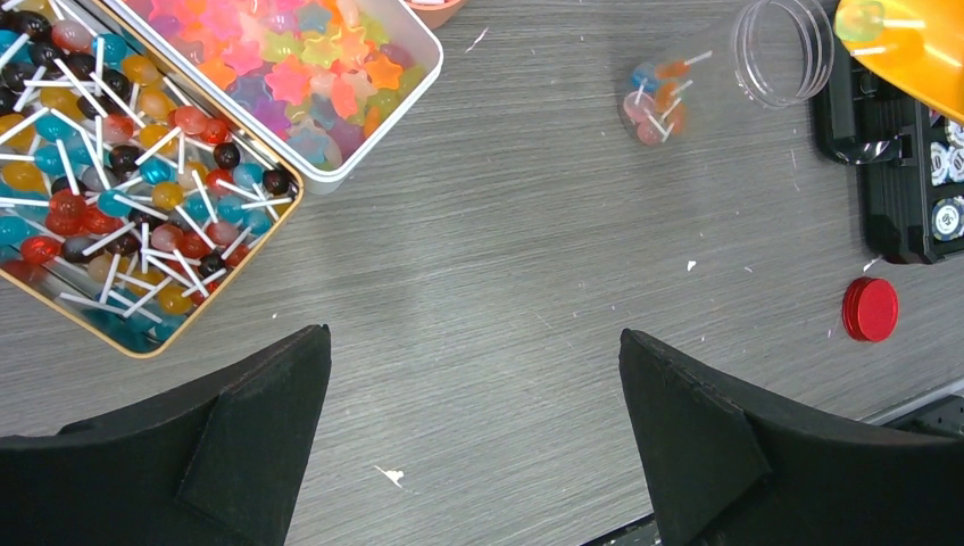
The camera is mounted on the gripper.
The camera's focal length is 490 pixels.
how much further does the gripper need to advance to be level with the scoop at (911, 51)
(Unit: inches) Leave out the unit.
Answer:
6.5
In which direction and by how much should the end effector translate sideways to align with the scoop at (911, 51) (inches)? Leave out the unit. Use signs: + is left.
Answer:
-8.8
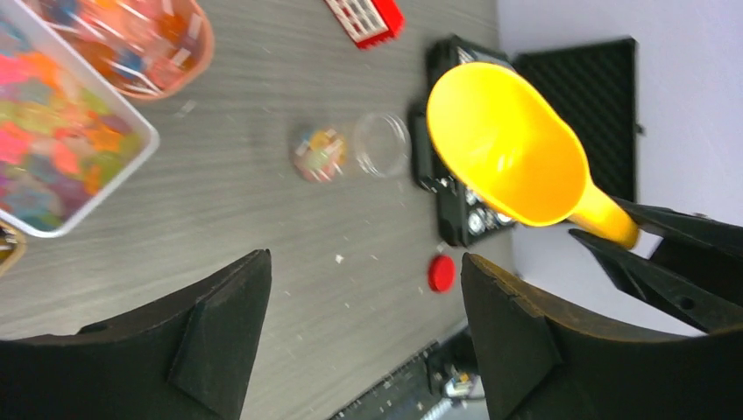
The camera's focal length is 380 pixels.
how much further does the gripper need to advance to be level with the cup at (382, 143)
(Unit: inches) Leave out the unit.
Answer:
8.1
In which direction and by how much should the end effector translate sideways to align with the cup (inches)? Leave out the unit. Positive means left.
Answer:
-0.5
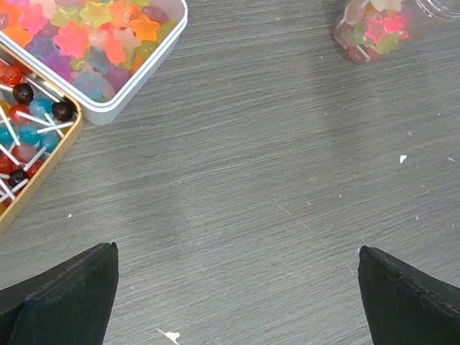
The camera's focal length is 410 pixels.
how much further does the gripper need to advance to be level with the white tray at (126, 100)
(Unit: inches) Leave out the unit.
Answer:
6.3
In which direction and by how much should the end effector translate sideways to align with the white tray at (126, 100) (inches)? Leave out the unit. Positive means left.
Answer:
+3.2
